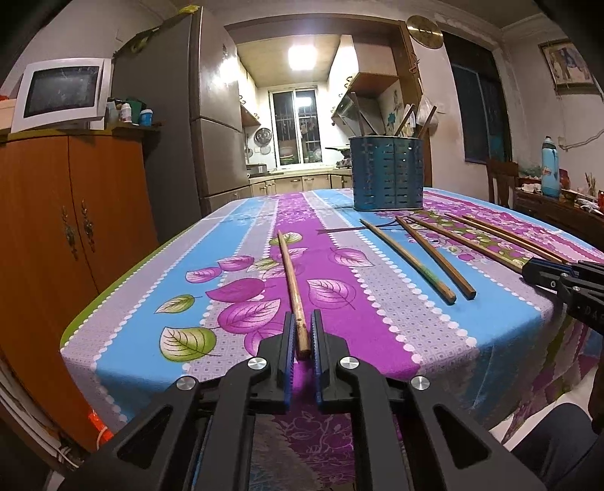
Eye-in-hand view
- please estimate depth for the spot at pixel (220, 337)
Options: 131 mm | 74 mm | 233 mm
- 131 mm
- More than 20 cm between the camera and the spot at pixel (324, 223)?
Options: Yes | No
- Yes
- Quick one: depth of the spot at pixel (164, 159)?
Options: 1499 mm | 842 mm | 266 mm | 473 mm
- 842 mm
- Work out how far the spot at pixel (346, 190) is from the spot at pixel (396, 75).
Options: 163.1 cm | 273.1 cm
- 163.1 cm
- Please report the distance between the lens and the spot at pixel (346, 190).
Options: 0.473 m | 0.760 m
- 0.760 m
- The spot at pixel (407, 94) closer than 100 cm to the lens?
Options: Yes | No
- No
